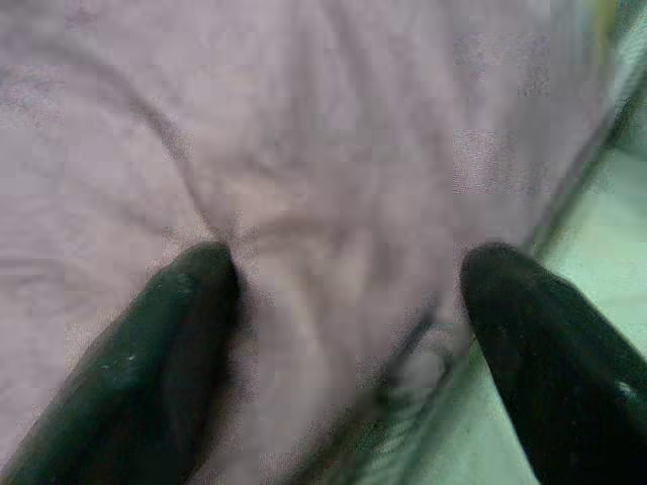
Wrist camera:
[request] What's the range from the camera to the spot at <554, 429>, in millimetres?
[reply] 66 millimetres or so.
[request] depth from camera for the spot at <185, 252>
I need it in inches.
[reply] Estimated at 3.7 inches.
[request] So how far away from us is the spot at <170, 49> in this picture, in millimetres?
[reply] About 110 millimetres from the camera.
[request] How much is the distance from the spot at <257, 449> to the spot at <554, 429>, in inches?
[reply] Around 2.1 inches, point to point.
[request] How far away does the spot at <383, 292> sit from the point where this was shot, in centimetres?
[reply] Around 10.3 centimetres.
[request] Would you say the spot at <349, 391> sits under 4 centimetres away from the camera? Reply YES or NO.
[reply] NO
